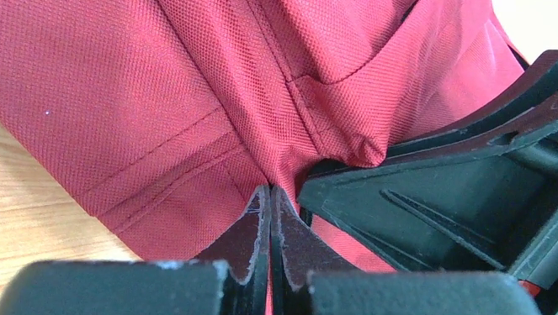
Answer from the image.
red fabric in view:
yes
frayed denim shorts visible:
no
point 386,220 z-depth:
144 millimetres
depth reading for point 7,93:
110 millimetres
